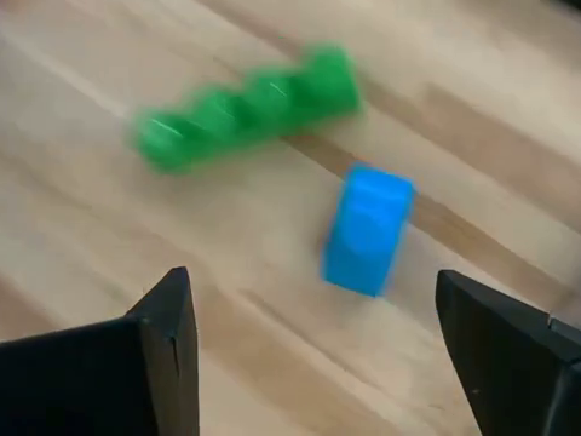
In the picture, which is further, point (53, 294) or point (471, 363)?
point (53, 294)

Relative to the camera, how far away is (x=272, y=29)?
0.787ft

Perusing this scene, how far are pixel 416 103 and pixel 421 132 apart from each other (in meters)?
0.02

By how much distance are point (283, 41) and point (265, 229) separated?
0.11m

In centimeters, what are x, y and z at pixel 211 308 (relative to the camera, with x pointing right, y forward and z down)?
(-4.8, 24.7, 5.5)

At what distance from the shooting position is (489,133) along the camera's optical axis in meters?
0.21

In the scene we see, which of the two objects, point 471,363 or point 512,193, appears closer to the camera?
point 471,363

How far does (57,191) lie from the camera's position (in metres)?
0.28

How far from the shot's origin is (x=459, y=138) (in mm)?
212

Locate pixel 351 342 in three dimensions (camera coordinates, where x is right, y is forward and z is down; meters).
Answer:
(0.036, 0.225, 0.072)

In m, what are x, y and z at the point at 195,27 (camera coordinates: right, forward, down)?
(-0.060, 0.253, -0.121)

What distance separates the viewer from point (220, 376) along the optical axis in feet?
0.80

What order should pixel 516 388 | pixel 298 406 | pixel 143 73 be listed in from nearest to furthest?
pixel 516 388
pixel 298 406
pixel 143 73

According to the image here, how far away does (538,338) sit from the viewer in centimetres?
6.2

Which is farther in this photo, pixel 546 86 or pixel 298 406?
pixel 298 406

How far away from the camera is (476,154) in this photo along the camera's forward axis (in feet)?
0.69

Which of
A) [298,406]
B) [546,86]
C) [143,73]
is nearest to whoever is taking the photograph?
[546,86]

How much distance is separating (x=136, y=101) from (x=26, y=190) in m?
0.10

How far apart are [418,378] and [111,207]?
8.54 inches

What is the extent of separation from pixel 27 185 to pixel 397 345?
0.27m

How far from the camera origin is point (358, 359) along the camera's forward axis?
22.4 centimetres

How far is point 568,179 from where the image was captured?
0.20 m

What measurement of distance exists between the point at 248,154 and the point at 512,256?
0.16 meters
